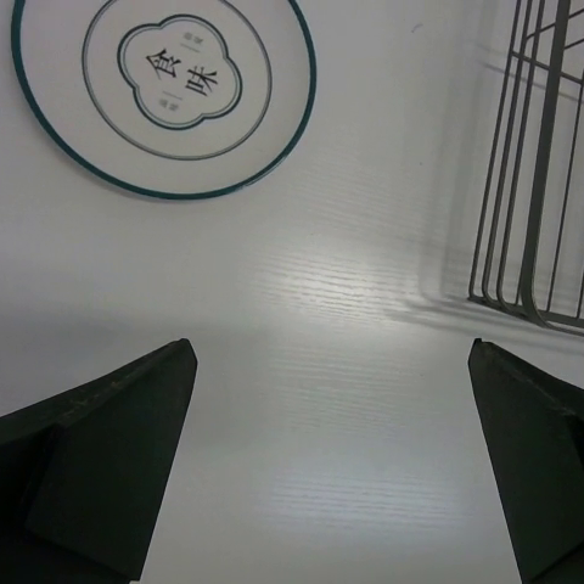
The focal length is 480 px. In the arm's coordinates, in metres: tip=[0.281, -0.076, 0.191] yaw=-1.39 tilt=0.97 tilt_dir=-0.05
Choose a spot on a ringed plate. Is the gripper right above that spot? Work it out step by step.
Ringed plate: at (166, 91)
Spot straight below the gripper: (253, 336)
Gap right in the picture: about -0.058 m
Gap up in the picture: about 0.159 m
Picture right, in the arm's axes = (cos(yaw), sin(yaw)) = (cos(-1.39), sin(-1.39)) = (0.180, -0.984)
Picture up, in the arm's axes = (-sin(yaw), cos(yaw)) = (0.984, 0.180)
Move = gap right * picture right + gap up * picture up = -0.058 * (0.180, -0.984) + 0.159 * (0.984, 0.180) = (0.146, 0.086) m
New position = tip + move = (0.281, -0.076) + (0.146, 0.086) = (0.427, 0.010) m
Length of the move = sqrt(0.146^2 + 0.086^2) = 0.169 m
Lined up (within 0.02 m)? 0.169 >= 0.02, so no
